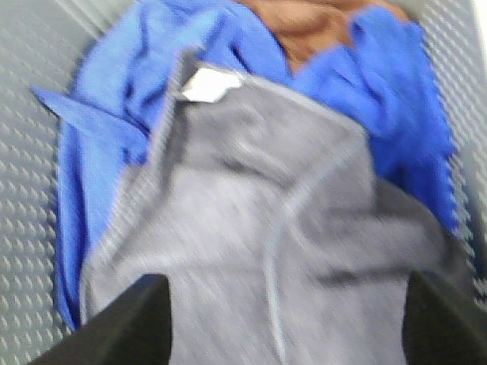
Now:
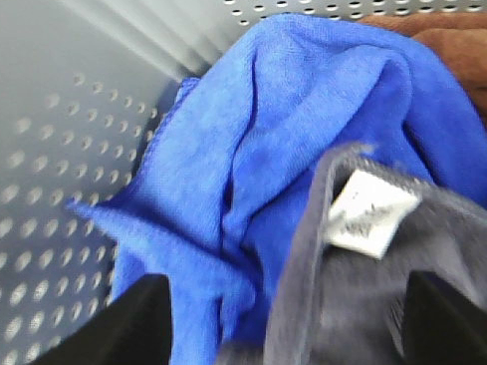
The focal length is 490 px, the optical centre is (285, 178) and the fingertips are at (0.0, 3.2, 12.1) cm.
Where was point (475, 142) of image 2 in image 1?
[275, 56]
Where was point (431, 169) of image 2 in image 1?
[249, 70]
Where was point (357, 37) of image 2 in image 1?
[205, 3]
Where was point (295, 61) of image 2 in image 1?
[168, 17]
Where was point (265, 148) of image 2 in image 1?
[151, 63]
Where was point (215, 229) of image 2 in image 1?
[121, 107]
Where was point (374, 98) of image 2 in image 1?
[214, 33]
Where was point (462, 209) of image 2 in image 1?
[260, 84]
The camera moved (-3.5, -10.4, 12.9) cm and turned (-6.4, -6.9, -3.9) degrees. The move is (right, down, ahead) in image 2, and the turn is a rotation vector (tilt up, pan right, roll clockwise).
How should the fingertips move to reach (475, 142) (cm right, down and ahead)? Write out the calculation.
Match in image 1: (275, 56)
Lens distortion: small
Corrected for the turn = (275, 56) rotated by (6.4, 6.9, 3.9) degrees = (346, -3)
Disparity in y = -3 - 142 = -145 px
Pixels from centre = -3 - 178 = -181 px
Depth = (focal length * move down - pixels from centre * move ahead) / disparity = (490 * (-10.4) - (-181) * 12.9) / (-145) = (-5096 - (-2334.9)) / (-145) = -2761.1 / (-145) = 19.0 cm
Right of the camera = (x - centre x) * depth / focal length = (475 - 285) * 19.0 / 490 = 7.4 cm
Down from the camera = (y - centre y) * depth / focal length = (142 - 178) * 19.0 / 490 = -1.4 cm
From the fingertips = (right, down, depth) - fingertips = (7.4, -1.4, 19.0) - (0.0, 3.2, 12.1) = (7.4, -4.6, 6.9) cm
Between the fingers? no
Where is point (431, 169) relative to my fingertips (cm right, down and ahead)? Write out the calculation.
Match in image 1: (249, 70)
Lens distortion: small
Corrected for the turn = (249, 70) rotated by (6.4, 6.9, 3.9) degrees = (317, 11)
Disparity in y = 11 - 169 = -158 px
Pixels from centre = 11 - 178 = -167 px
Depth = (focal length * move down - pixels from centre * move ahead) / disparity = (490 * (-10.4) - (-167) * 12.9) / (-158) = (-5096 - (-2154.3)) / (-158) = -2941.7 / (-158) = 18.6 cm
Right of the camera = (x - centre x) * depth / focal length = (431 - 285) * 18.6 / 490 = 5.5 cm
Down from the camera = (y - centre y) * depth / focal length = (169 - 178) * 18.6 / 490 = -0.3 cm
From the fingertips = (right, down, depth) - fingertips = (5.5, -0.3, 18.6) - (0.0, 3.2, 12.1) = (5.5, -3.5, 6.5) cm
Between the fingers? no
